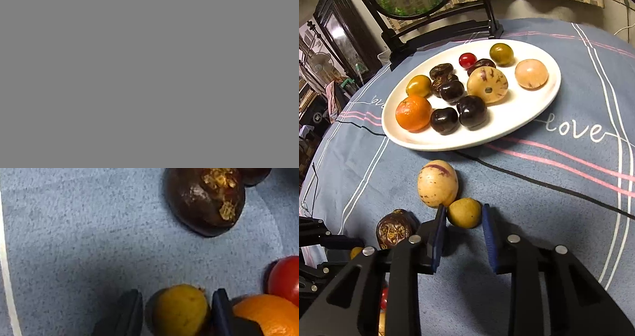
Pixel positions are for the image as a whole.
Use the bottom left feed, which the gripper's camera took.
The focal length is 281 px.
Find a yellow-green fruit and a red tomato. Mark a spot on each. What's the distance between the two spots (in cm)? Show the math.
Yellow-green fruit: at (179, 315), depth ≈ 11.3 cm
Red tomato: at (293, 280), depth ≈ 13.3 cm
Difference across the image ≈ 6.0 cm
Depth difference = 13.3 − 11.3 = 2.0 cm
Distance = √(difference across the image² + depth difference²) = √(6.0² + 2.0²) = 6.3 cm
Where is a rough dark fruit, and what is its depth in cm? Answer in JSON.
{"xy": [204, 193], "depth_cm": 13.6}
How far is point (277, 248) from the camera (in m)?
0.164
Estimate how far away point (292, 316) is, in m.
0.110
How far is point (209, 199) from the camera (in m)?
0.136
